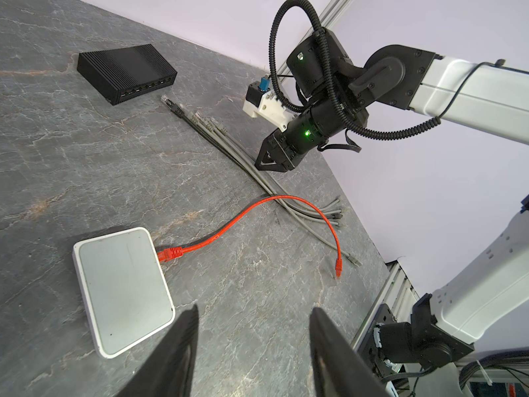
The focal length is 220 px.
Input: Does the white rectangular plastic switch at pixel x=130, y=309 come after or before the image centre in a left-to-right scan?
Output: before
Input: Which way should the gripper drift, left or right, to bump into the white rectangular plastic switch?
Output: left
